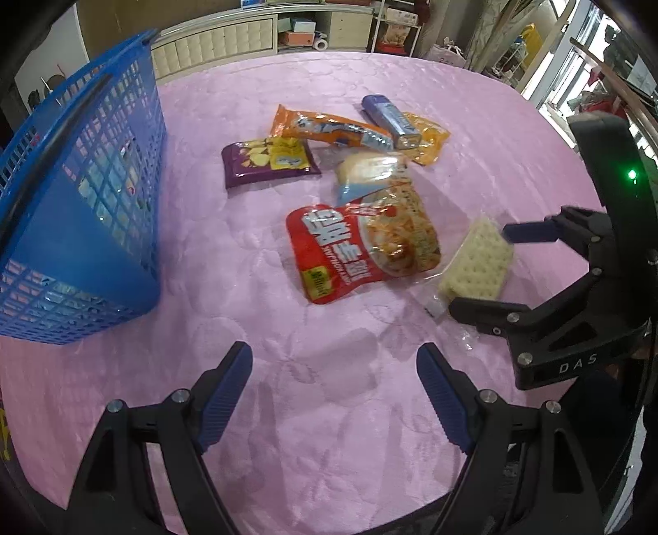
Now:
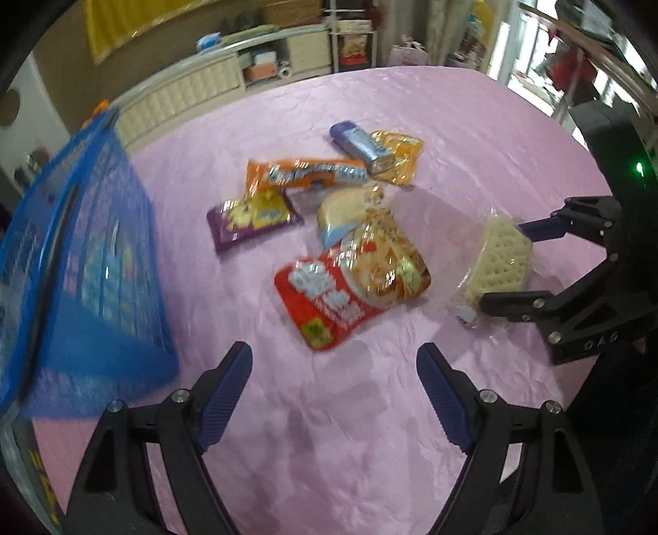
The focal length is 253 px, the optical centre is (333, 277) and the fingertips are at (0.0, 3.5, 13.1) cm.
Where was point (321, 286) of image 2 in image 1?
[334, 235]
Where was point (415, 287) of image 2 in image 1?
[425, 262]
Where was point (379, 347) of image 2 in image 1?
[378, 313]
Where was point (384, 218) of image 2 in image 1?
[409, 188]
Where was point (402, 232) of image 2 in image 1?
[422, 206]
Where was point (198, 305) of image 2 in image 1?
[195, 235]
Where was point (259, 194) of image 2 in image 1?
[282, 139]
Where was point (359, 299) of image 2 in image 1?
[369, 258]
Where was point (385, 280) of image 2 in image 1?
[396, 247]
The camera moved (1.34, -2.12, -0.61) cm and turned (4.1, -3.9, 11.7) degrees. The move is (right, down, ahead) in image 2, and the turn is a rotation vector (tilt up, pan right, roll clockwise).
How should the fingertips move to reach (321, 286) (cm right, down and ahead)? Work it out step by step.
Match in image 1: (334, 235)
Lens distortion: small
Without the rotation = (334, 235) rotated by (-4.1, 3.9, -11.7) degrees = (344, 252)
Disparity in y = 252 - 286 = -34 px
Pixels from centre = 252 - 277 = -25 px
Depth = (focal length · move down - pixels from centre · move ahead) / disparity = (253 · (-2.12) - (-25) · (-0.61)) / (-34) = (-536.36 - 15.25) / (-34) = -551.61 / (-34) = 16.2 cm
Right of the camera = (x - centre x) · depth / focal length = (321 - 333) · 16.2 / 253 = -0.8 cm
Down from the camera = (y - centre y) · depth / focal length = (286 - 277) · 16.2 / 253 = 0.6 cm
Offset = (right, down, depth) - fingertips = (-0.8, 0.6, 16.2) - (0.0, 3.5, 13.1) = (-0.8, -2.9, 3.1) cm
Between the fingers? no
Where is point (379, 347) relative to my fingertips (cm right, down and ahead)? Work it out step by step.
Match in image 1: (378, 313)
Lens distortion: too large to triangulate
Estimated depth ≈ 16.7 cm
Right of the camera ≈ 3.2 cm
Down from the camera ≈ 4.8 cm
Offset = (right, down, depth) - fingertips = (3.2, 4.8, 16.7) - (0.0, 3.5, 13.1) = (3.2, 1.3, 3.6) cm
Between the fingers? no
